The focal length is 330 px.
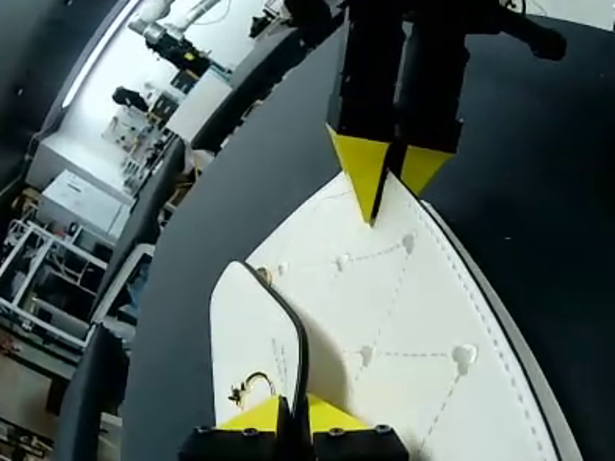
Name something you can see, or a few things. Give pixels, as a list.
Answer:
- bag [426, 366]

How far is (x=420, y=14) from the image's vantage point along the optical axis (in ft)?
0.34

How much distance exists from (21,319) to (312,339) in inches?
124.85

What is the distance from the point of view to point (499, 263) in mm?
138

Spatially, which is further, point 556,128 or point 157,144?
point 157,144

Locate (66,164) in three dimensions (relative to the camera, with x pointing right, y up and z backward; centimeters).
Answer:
(-373.7, 121.1, -416.3)

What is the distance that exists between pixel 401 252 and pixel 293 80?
0.61 meters

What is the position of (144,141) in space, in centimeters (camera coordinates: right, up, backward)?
(-261.5, 155.4, -485.2)

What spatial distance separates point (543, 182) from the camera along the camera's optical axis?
5.51 inches

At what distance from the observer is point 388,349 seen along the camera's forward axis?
0.11 m

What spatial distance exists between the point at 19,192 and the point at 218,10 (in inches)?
162.13

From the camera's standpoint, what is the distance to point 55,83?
3.85 meters

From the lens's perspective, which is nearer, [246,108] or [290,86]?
[290,86]

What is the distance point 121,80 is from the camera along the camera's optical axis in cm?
435.5

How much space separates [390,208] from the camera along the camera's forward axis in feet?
0.43

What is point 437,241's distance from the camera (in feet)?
0.35

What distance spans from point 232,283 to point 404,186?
0.391ft

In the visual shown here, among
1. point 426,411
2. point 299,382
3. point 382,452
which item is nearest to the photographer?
point 382,452
